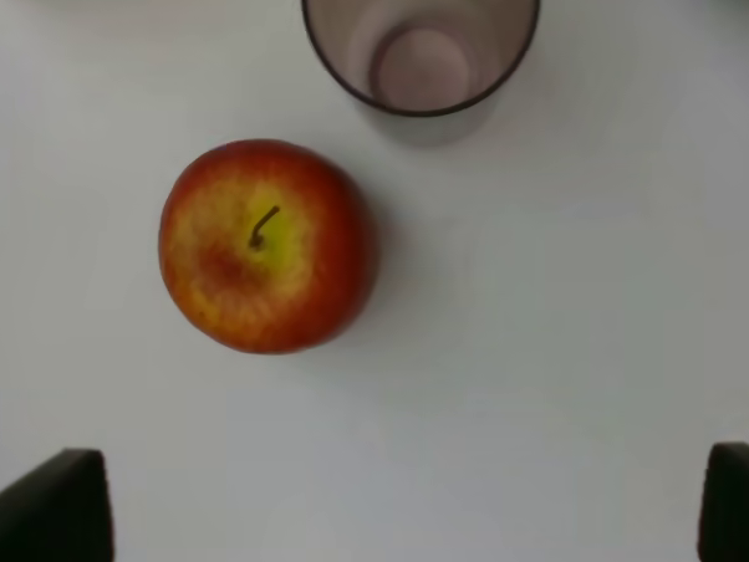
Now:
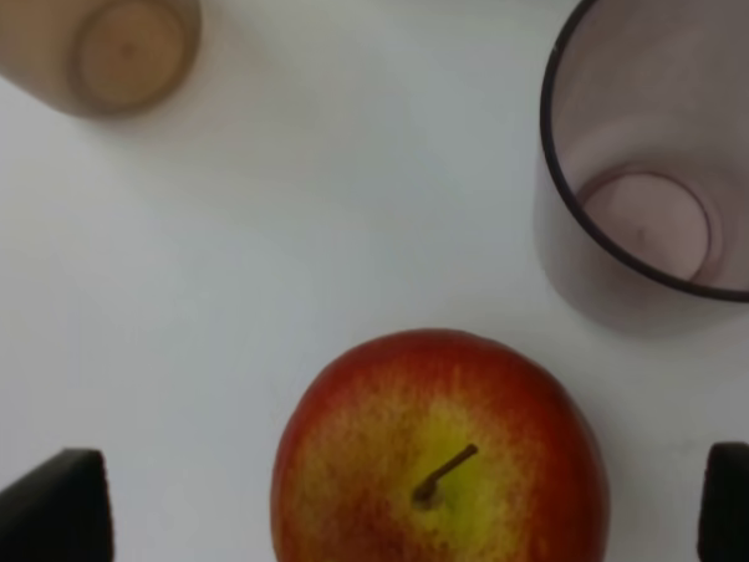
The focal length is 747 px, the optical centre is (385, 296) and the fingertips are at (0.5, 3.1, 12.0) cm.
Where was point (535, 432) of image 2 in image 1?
[320, 200]
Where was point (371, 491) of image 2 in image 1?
[220, 240]
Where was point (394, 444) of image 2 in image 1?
[235, 211]
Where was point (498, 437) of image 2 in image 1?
[297, 204]
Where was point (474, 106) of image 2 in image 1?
out of view
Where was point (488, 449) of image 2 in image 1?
[290, 212]
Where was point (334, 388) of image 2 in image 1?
[194, 176]
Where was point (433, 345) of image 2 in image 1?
[257, 149]
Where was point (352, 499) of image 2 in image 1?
[208, 244]
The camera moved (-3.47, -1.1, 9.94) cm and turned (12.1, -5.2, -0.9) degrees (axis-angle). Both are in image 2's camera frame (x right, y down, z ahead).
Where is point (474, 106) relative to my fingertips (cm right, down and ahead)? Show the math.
Same point in image 1: out of view, so can't triangulate
Depth: about 25.3 cm
Right of the camera = (x - centre x) * depth / focal length = (474 - 385) * 25.3 / 747 = 3.0 cm
Down from the camera = (y - centre y) * depth / focal length = (106 - 296) * 25.3 / 747 = -6.4 cm
From the fingertips = (right, down, depth) - fingertips = (3.0, -6.4, 25.3) - (0.5, 3.1, 12.0) = (2.5, -9.5, 13.3) cm
Is that point where the fingertips would close? no
